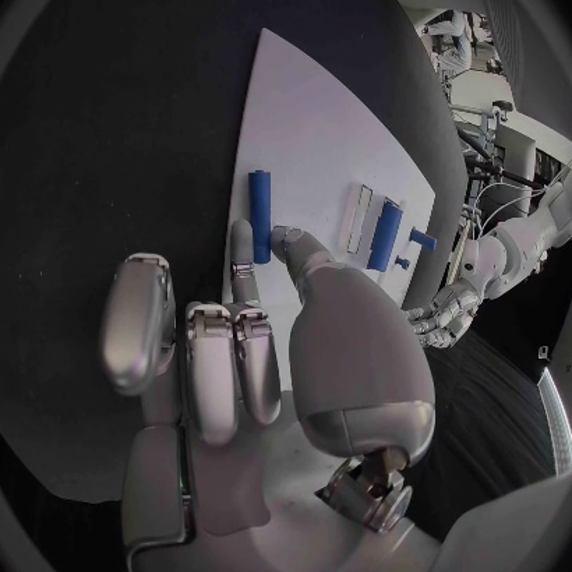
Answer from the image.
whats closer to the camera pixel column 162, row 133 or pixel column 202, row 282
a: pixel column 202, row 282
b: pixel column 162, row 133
b
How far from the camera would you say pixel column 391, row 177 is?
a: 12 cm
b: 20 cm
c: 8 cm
b
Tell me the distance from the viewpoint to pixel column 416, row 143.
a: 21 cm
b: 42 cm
a
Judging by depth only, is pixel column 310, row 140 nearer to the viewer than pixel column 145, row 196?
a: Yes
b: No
b
